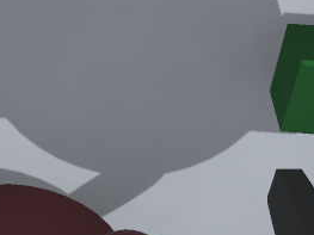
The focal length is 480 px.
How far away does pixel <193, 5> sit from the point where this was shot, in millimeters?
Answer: 127 mm or so.
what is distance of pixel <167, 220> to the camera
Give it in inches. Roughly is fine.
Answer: It's about 7 in away.
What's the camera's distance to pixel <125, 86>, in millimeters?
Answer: It's 143 mm away.
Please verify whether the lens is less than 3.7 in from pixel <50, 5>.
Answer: no
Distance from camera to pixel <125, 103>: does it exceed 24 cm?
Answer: no
